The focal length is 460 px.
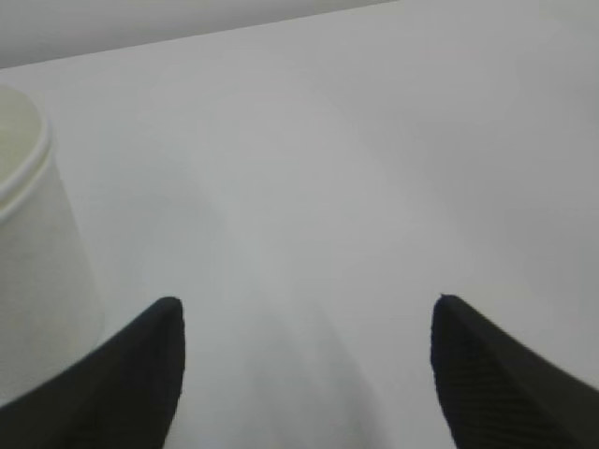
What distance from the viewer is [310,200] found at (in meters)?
0.244

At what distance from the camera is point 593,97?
328 millimetres

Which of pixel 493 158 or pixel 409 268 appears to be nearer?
pixel 409 268

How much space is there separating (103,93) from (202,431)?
0.794 ft

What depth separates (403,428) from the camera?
0.523ft

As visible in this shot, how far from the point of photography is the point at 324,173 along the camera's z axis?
10.23 inches

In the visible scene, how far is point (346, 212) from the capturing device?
237 mm

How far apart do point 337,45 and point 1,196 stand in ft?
1.048

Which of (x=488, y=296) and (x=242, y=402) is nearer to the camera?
(x=242, y=402)

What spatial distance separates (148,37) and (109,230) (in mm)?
231

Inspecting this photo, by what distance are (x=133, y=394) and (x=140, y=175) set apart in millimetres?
187

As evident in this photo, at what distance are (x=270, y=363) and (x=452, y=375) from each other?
0.292 feet

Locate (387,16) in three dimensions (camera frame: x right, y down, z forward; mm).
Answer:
(81, -179, 430)

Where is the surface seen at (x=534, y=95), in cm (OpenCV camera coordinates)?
(16.6, -8.0, 32.9)

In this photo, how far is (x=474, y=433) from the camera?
89mm

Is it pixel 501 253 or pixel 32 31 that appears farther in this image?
pixel 32 31

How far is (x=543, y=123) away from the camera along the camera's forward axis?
30.3 centimetres

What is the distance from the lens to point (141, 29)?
38.3 cm

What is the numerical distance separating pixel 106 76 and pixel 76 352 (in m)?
0.224

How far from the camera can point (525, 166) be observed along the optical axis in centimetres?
26.9

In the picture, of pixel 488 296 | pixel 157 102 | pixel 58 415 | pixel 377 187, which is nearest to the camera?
pixel 58 415

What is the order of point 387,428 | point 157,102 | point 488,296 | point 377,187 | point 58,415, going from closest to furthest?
point 58,415, point 387,428, point 488,296, point 377,187, point 157,102

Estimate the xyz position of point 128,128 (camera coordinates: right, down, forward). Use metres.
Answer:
(-0.105, -0.050, 0.285)
